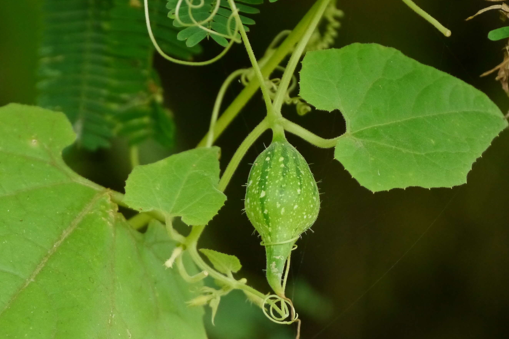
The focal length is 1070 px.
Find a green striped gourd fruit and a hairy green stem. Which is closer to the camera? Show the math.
Green striped gourd fruit: at (281, 204), depth ≈ 22.3 cm
Hairy green stem: at (266, 71), depth ≈ 24.9 cm
Depths: 22.3 < 24.9
Closer to the camera: green striped gourd fruit
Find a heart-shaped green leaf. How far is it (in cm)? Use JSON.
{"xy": [22, 282], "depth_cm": 22.6}
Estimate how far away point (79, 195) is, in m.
0.25
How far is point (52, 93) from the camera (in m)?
0.29
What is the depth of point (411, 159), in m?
0.23
